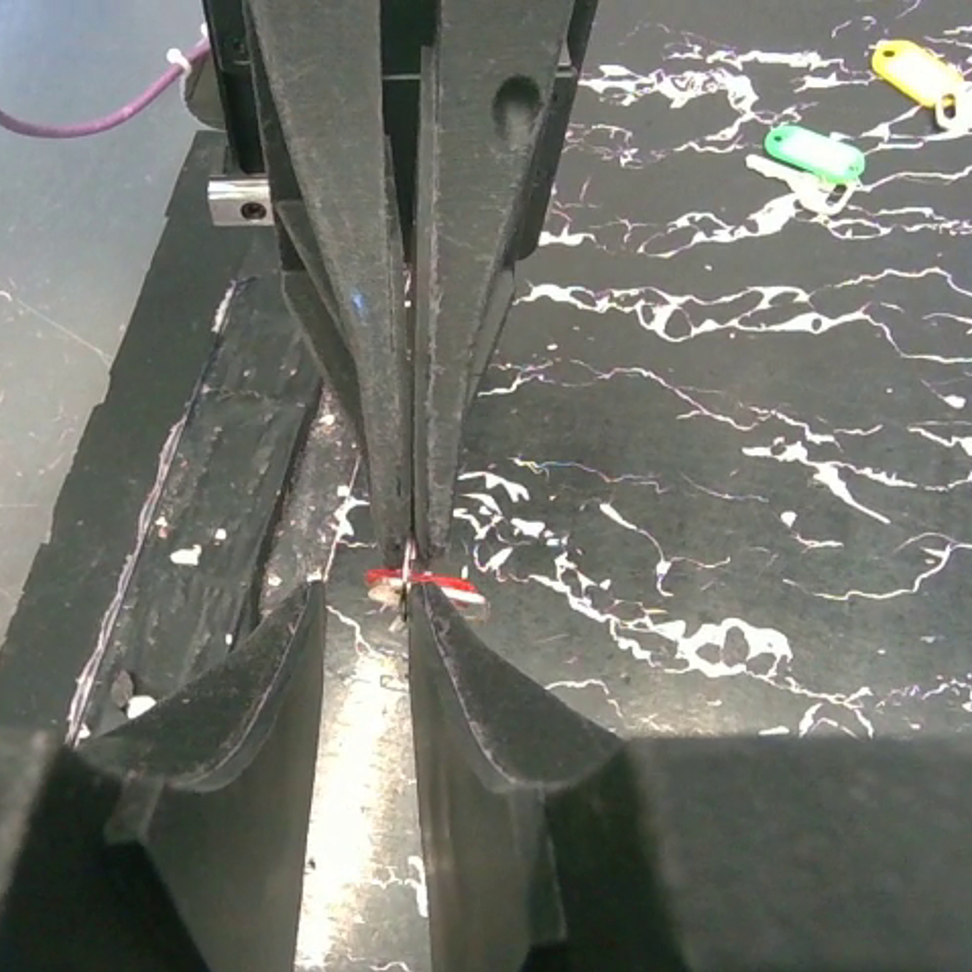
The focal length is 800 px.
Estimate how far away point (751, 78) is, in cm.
42.3
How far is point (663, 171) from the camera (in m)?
0.414
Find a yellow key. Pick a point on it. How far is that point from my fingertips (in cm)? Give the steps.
Where the fingertips would meet: pixel (365, 602), depth ≈ 14.9 cm
Yellow key: pixel (903, 62), depth ≈ 40.3 cm
Forward = object depth - fingertip depth = 40.3 - 14.9 = 25.4 cm
Right of the fingertips ≈ 27.3 cm
Down from the fingertips ≈ -24.2 cm
Distance = sqrt(forward^2 + right^2 + down^2) = sqrt(25.4^2 + 27.3^2 + (-24.2)^2) = 44.5 cm
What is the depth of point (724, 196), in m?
0.402
